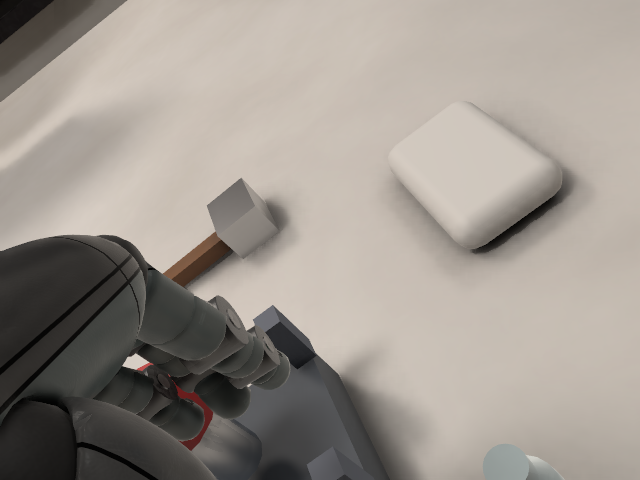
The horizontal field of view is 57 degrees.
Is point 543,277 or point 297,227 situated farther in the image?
point 297,227

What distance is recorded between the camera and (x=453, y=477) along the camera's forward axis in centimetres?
34.4

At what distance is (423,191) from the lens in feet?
1.510

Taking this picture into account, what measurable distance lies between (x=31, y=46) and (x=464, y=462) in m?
2.599

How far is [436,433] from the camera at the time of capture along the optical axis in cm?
36.6

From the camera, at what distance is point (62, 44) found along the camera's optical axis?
245.8 centimetres

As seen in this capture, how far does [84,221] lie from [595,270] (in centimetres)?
65.9

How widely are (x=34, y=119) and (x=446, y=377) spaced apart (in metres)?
1.134

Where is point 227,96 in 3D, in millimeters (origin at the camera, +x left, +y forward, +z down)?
(127, 817, -197)

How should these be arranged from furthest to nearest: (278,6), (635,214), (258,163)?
(278,6)
(258,163)
(635,214)

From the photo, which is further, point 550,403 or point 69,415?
point 550,403

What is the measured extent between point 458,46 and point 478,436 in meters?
0.407

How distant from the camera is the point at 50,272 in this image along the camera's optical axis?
4.19 inches

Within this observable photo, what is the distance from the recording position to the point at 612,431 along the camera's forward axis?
1.036 ft

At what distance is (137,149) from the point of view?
0.865 m

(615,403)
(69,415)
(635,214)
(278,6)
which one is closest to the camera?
(69,415)

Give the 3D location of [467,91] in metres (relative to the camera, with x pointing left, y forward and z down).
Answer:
(-0.138, 0.554, -0.139)

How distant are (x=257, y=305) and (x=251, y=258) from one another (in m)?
0.061

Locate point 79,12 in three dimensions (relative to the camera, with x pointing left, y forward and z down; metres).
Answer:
(0.977, 2.413, -0.925)

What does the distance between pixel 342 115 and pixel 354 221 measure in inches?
6.46

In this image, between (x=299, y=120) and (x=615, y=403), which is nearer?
(x=615, y=403)

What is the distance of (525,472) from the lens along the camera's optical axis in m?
0.201

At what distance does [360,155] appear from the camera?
1.899ft
